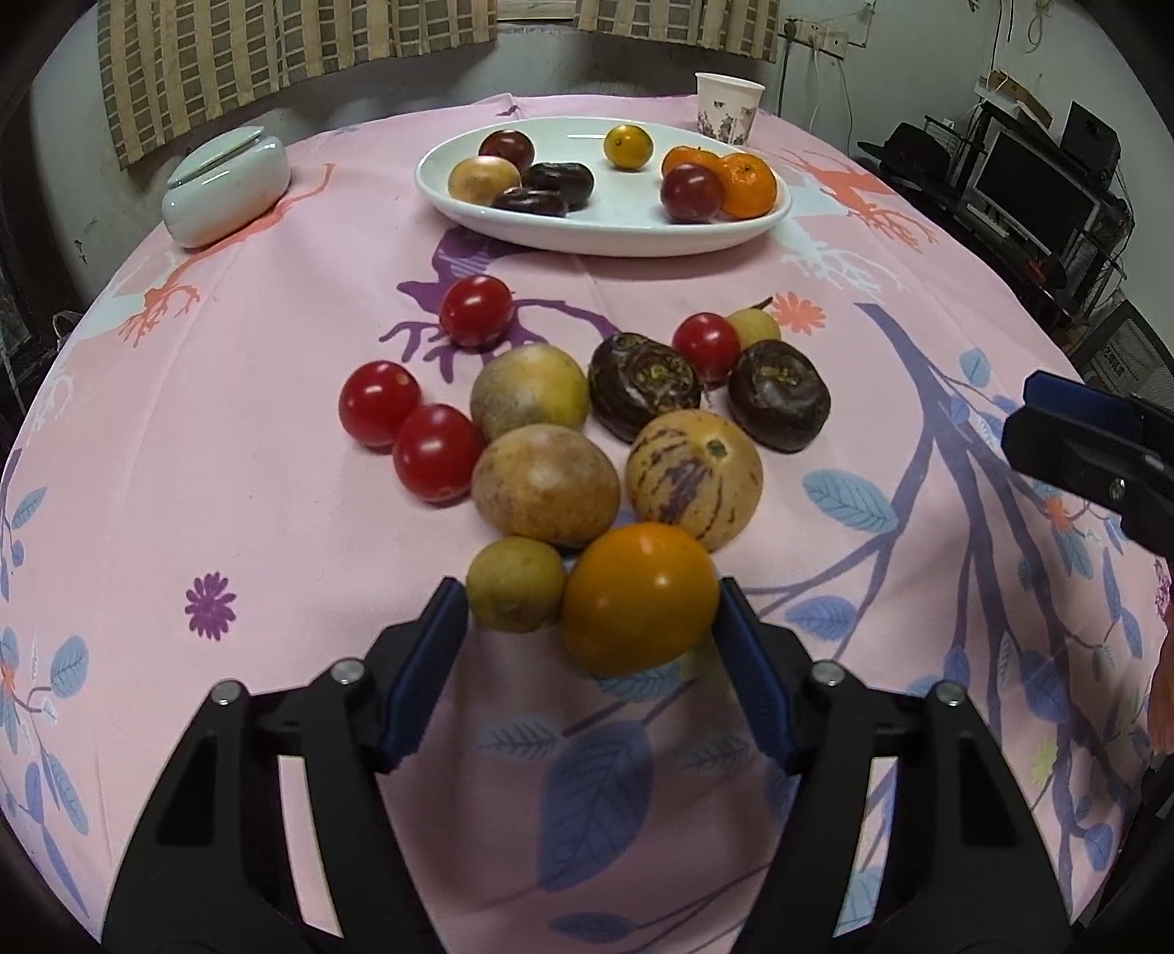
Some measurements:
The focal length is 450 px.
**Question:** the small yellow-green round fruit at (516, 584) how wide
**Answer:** About 2.6 cm

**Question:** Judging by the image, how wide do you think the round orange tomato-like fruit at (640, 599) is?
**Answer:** About 4.1 cm

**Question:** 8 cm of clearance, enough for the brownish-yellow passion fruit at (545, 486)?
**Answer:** Yes

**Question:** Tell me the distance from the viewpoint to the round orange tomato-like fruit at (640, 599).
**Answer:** About 9.8 cm

